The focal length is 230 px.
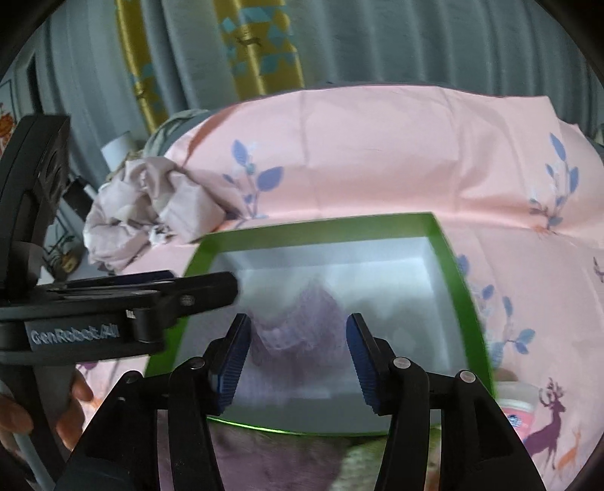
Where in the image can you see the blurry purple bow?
(298,332)

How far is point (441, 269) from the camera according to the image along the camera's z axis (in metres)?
0.204

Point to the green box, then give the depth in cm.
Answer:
(452,272), 17.6 cm

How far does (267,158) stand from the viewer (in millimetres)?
361

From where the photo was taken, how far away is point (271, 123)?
345mm

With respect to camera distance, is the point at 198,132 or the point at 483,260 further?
the point at 198,132

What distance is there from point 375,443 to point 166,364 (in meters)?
0.192

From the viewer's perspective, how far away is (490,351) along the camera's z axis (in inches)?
6.33

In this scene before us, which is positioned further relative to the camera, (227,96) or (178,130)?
(227,96)

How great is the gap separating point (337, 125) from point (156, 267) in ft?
1.260

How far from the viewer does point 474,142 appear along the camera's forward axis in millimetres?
255

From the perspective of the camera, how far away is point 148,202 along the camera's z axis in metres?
0.376

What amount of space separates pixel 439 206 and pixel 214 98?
0.801 meters

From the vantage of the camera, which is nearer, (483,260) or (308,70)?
(483,260)

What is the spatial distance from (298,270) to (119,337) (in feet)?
0.787

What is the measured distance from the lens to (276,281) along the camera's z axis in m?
0.289

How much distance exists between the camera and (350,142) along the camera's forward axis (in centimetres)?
31.9

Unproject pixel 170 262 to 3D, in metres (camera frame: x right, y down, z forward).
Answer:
(-0.224, 0.006, 0.360)

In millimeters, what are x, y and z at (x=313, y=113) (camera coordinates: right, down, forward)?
(23, -233, 322)
